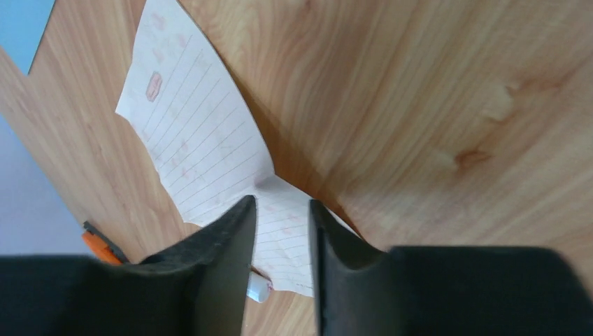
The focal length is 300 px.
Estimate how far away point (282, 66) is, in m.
0.122
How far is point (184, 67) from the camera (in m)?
0.157
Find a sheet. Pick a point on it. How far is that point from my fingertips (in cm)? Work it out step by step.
Where the fingertips would meet: at (281, 202), depth: about 14.9 cm
Sheet: at (182, 106), depth: about 17.8 cm
Forward = object depth - fingertip depth = 17.8 - 14.9 = 2.9 cm
Right of the fingertips: about -6.0 cm
Down from the fingertips: about -5.3 cm
Distance = sqrt(forward^2 + right^2 + down^2) = sqrt(2.9^2 + (-6.0)^2 + (-5.3)^2) = 8.5 cm
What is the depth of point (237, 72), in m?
0.139
